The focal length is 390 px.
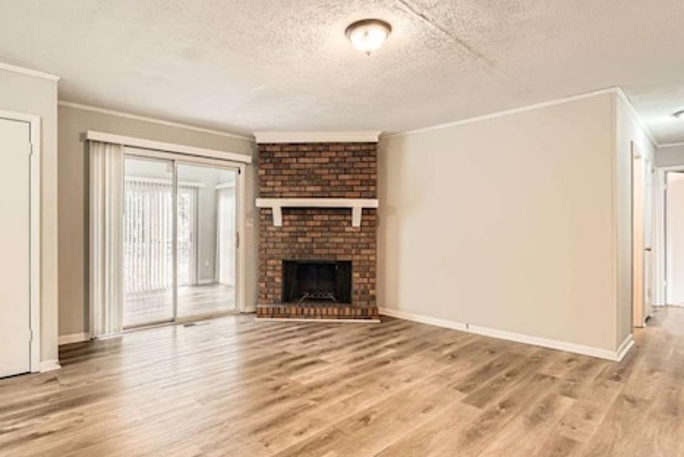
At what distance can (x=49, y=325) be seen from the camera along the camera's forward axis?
3.13 m

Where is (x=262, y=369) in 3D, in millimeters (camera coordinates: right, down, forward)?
(-693, 1212, 3286)

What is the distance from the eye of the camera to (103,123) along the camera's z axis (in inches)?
164

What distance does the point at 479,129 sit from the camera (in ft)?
15.6

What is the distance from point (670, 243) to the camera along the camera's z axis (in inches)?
266

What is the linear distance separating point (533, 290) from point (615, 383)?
1.21 meters

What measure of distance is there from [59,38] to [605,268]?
195 inches

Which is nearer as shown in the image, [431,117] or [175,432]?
[175,432]

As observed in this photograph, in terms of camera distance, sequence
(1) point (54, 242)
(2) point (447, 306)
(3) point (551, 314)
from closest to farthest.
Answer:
(1) point (54, 242), (3) point (551, 314), (2) point (447, 306)

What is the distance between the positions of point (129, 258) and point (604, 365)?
5.38m

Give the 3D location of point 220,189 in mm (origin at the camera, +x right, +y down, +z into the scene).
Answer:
(-2330, -736, 7174)

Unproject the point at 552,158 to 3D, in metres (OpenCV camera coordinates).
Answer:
(2.16, -0.72, 4.24)

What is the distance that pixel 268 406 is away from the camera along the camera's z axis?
2620 mm

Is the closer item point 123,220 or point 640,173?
point 123,220

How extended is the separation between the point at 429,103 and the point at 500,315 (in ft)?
8.18

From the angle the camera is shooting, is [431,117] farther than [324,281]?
No

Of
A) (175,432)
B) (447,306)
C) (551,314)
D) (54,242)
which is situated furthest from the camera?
(447,306)

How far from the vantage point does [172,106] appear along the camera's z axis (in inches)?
161

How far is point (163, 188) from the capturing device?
17.0 ft

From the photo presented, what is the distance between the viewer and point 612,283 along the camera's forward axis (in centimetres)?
386

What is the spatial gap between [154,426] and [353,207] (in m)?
3.64

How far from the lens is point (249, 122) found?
15.6 ft

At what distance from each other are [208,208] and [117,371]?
444 centimetres
